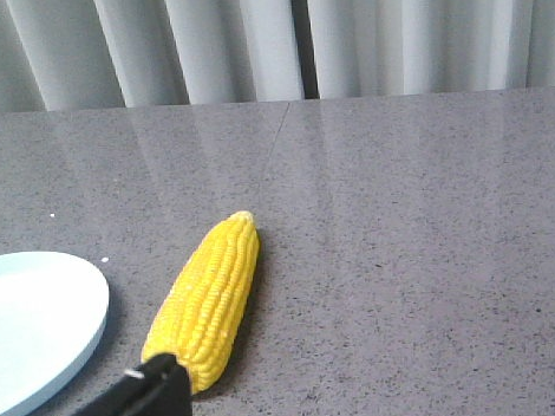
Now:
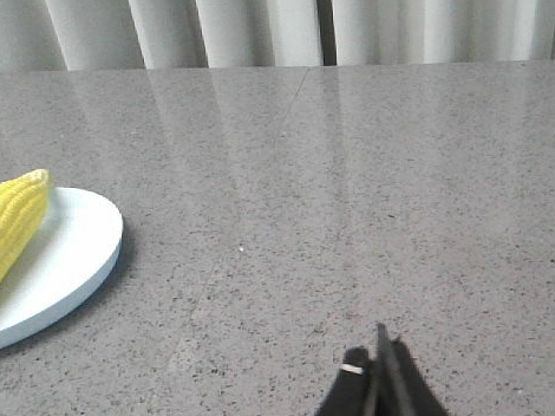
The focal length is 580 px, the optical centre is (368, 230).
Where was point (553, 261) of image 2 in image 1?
[538, 311]
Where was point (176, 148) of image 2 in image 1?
[160, 196]
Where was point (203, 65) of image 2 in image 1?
[184, 102]
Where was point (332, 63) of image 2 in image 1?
[313, 96]
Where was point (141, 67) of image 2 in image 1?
[120, 106]
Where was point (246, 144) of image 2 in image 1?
[230, 190]
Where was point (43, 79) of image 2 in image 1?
[20, 122]
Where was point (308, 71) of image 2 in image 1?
[289, 106]
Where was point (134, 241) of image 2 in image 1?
[122, 303]
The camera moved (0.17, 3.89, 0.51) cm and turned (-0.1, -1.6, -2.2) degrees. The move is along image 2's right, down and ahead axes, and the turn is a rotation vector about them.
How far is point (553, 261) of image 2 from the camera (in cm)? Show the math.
Same point in image 1: (538, 311)
Lens distortion: small
With the camera's turn undone = (538, 311) rotated by (0.1, 1.6, 2.2) degrees = (552, 317)
Parallax in y = 317 − 261 = 56 px
Pixels from centre = 317 − 230 = 87 px
Depth = (focal length × move down − pixels from centre × move ahead) / parallax = (580 × 3.89 − 87 × 0.51) / 56 = (2256.2 − 44.37) / 56 = 2211.83 / 56 = 39.5 cm
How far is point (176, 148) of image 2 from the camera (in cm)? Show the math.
Same point in image 1: (160, 196)
Lens distortion: small
With the camera's turn undone = (160, 196) rotated by (0.1, 1.6, 2.2) degrees = (180, 188)
Parallax in y = 188 − 148 = 40 px
Pixels from centre = 188 − 230 = -42 px
Depth = (focal length × move down − pixels from centre × move ahead) / parallax = (580 × 3.89 − (-42) × 0.51) / 40 = (2256.2 − (-21.42)) / 40 = 2277.62 / 40 = 56.9 cm
